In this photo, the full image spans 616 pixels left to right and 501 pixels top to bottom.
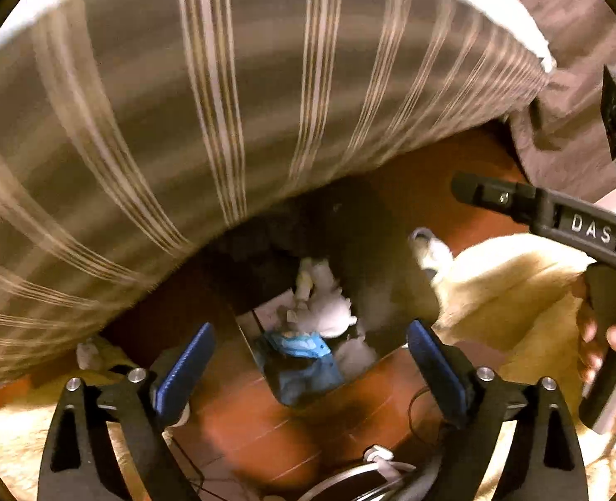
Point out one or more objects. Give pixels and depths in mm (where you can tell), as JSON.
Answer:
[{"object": "bin", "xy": [267, 371]}, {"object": "blue packet", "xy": [302, 350], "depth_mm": 349}]

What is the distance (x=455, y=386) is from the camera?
63mm

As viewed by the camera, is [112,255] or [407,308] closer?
[112,255]

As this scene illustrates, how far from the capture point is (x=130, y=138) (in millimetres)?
61

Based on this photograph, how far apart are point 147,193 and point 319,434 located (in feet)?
1.569

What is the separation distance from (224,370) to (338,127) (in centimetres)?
41.5

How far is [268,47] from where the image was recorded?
0.064 m

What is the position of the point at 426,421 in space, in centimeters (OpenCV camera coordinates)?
(25.2, 36.7, 41.4)

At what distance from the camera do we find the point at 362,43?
0.080 meters

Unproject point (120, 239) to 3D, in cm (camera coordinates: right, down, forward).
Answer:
(-8.5, -0.5, 9.3)

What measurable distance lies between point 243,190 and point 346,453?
505mm

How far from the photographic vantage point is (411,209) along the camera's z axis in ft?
1.804

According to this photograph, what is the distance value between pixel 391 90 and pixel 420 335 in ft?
0.417

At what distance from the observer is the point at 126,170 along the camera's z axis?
0.225ft

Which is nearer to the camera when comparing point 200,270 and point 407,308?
point 407,308

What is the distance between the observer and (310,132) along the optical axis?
0.114 metres

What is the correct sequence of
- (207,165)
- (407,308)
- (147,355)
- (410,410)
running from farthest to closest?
(410,410) > (147,355) > (407,308) > (207,165)

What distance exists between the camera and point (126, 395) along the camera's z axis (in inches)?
2.21
